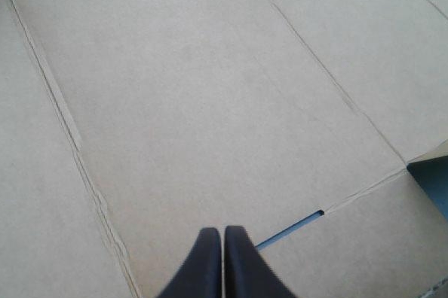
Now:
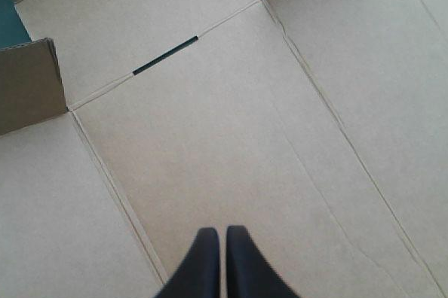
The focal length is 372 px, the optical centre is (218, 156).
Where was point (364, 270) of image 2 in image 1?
[300, 128]
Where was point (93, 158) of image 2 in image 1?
[10, 27]
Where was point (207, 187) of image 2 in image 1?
[131, 54]
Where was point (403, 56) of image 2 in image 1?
out of view
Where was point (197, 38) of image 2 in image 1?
out of view
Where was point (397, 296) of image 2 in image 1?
[337, 154]
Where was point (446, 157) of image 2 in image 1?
[377, 27]
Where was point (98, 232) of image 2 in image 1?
[0, 95]
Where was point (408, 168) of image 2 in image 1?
[340, 36]
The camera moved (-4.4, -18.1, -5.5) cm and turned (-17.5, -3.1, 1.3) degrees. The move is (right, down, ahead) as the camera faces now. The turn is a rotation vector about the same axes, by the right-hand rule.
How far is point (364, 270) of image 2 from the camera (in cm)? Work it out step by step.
Same point in image 1: (300, 128)
Lens distortion: small
With the camera's turn undone = (300, 128) rotated by (17.5, 3.1, -1.3) degrees = (327, 3)
Disparity in y = 3 - 270 = -267 px
Pixels from centre = 3 - 156 = -153 px
Depth = (focal length * move down - pixels from centre * move ahead) / disparity = (372 * (-18.1) - (-153) * (-5.5)) / (-267) = (-6733.2 - 841.5) / (-267) = -7574.7 / (-267) = 28.4 cm
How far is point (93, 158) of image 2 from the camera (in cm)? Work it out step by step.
Same point in image 1: (10, 27)
Lens distortion: small
With the camera's turn undone = (10, 27) rotated by (17.5, 3.1, -1.3) degrees = (-1, -108)
Disparity in y = -108 - 158 = -266 px
Pixels from centre = -108 - 156 = -264 px
Depth = (focal length * move down - pixels from centre * move ahead) / disparity = (372 * (-18.1) - (-264) * (-5.5)) / (-266) = (-6733.2 - 1452) / (-266) = -8185.2 / (-266) = 30.8 cm
